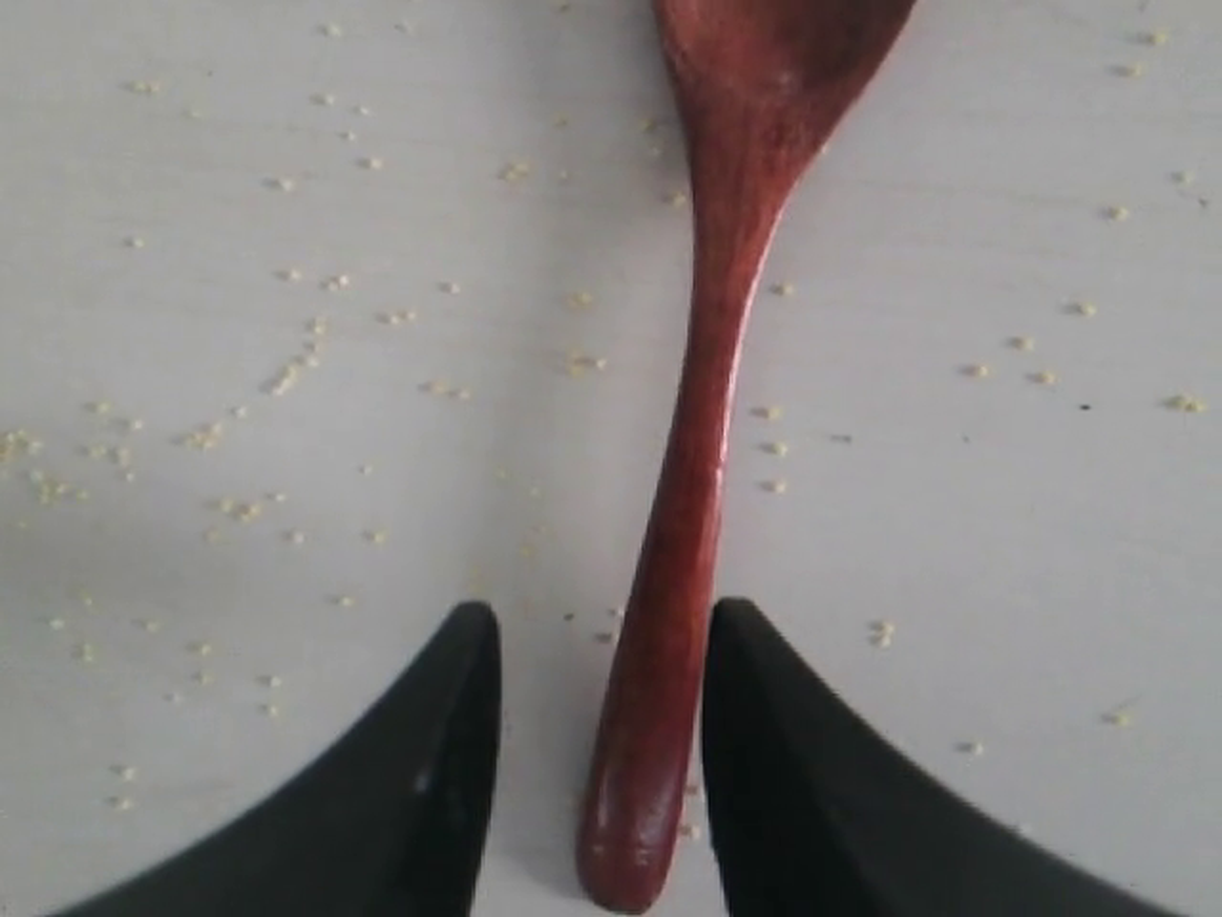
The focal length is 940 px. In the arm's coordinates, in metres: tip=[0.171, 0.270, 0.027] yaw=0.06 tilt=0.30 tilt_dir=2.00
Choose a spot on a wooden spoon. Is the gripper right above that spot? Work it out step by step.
Wooden spoon: pixel (766, 71)
Going straight down, the gripper lands at: (618, 612)
Gap right in the image ≈ 0.020 m
Gap up in the image ≈ 0.081 m
Image right, in the arm's axes = (cos(yaw), sin(yaw)) = (cos(0.06), sin(0.06)) = (0.998, 0.060)
Image up, in the arm's axes = (-sin(yaw), cos(yaw)) = (-0.060, 0.998)
Move = gap right · image right + gap up · image up = 0.020 · (0.998, 0.060) + 0.081 · (-0.060, 0.998) = (0.015, 0.082) m
New position = tip + move = (0.171, 0.270) + (0.015, 0.082) = (0.186, 0.352) m
Length of the move = √(0.015² + 0.082²) = 0.083 m
Lined up (within 0.02 m)? 0.083 ≥ 0.02, so no
